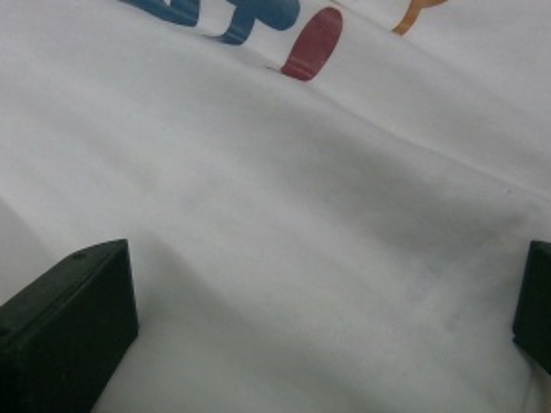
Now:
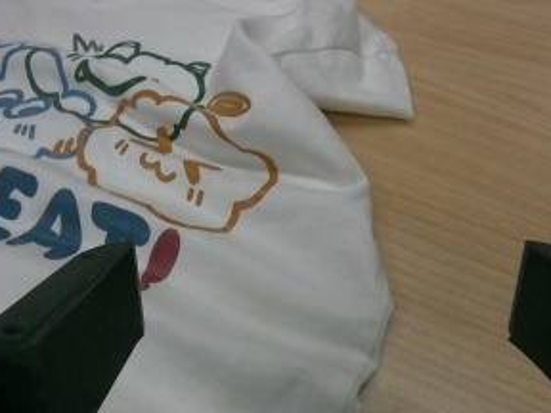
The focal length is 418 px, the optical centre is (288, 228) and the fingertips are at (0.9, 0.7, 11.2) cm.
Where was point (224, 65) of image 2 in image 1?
out of view
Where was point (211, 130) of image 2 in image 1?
out of view
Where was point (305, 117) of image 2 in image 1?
out of view
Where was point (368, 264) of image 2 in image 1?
out of view
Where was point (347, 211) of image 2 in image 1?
out of view
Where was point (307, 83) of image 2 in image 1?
out of view
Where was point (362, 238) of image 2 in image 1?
out of view
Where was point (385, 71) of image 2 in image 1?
out of view
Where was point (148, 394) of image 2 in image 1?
[288, 211]
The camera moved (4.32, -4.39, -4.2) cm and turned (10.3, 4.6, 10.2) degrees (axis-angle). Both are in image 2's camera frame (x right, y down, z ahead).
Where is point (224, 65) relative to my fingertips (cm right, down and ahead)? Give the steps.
Same point in image 1: out of view, so can't triangulate
Depth by eye: about 20.3 cm
Right of the camera = (x - centre x) * depth / focal length = (224 - 288) * 20.3 / 418 = -3.1 cm
Down from the camera = (y - centre y) * depth / focal length = (65 - 228) * 20.3 / 418 = -7.9 cm
Offset = (right, down, depth) - fingertips = (-3.1, -7.9, 20.3) - (0.9, 0.7, 11.2) = (-4.0, -8.6, 9.1) cm
Would the fingertips close on that exact spot? no
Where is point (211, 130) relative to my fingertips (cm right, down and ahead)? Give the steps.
Same point in image 1: out of view, so can't triangulate
Depth by eye: about 20.2 cm
Right of the camera = (x - centre x) * depth / focal length = (211 - 288) * 20.2 / 418 = -3.7 cm
Down from the camera = (y - centre y) * depth / focal length = (130 - 228) * 20.2 / 418 = -4.7 cm
Offset = (right, down, depth) - fingertips = (-3.7, -4.7, 20.2) - (0.9, 0.7, 11.2) = (-4.6, -5.4, 9.0) cm
Would the fingertips close on that exact spot? no
